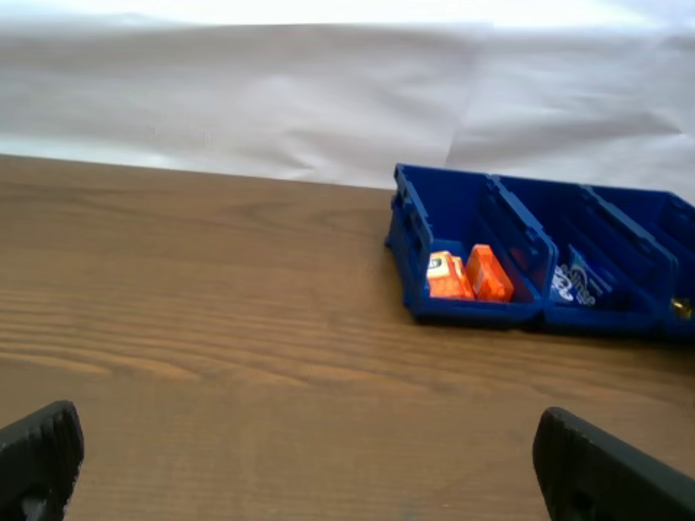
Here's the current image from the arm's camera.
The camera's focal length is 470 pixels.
From the tips of the fingers, how far forward along the approach axis is the blue tray at (632, 229) in inches? Format: JSON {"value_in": 12.6}
Must the end effector translate rightward to align with the blue tray at (632, 229)? Format: JSON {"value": true}
